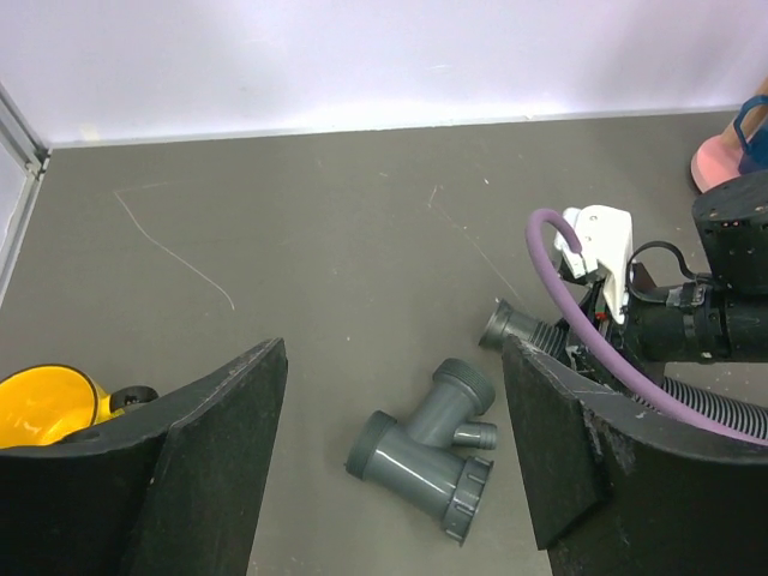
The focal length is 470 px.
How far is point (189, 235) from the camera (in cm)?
54.3
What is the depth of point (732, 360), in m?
0.308
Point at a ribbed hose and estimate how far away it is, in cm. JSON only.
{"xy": [737, 414], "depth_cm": 41.6}
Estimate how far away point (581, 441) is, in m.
0.085
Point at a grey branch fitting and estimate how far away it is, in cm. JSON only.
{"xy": [406, 459], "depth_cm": 36.6}
